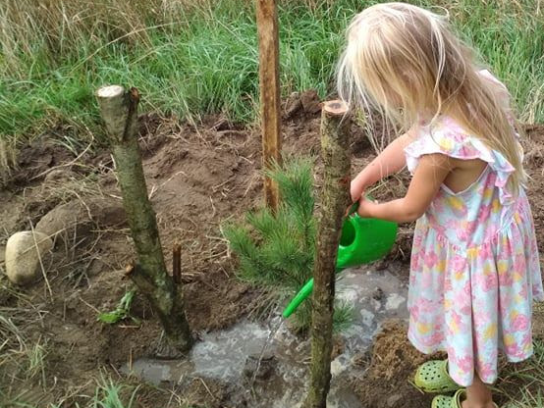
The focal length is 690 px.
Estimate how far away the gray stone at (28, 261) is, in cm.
242.6
